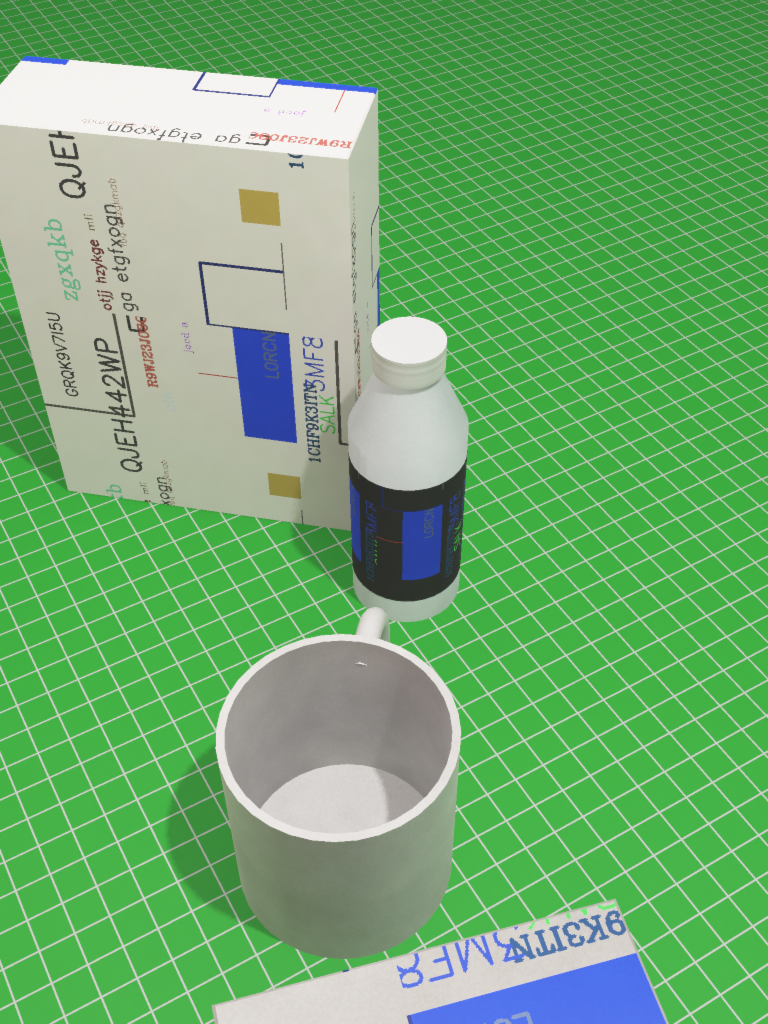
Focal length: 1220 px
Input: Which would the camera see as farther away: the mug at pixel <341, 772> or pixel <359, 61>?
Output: Pixel <359, 61>.
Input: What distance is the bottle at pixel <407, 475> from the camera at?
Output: 50.3 centimetres.
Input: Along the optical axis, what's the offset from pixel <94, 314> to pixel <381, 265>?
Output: 22.9 centimetres.
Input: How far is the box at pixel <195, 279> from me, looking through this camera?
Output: 51.8 centimetres.
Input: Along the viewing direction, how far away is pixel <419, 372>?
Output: 47.8 centimetres.
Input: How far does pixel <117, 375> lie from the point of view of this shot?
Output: 56.7 centimetres.
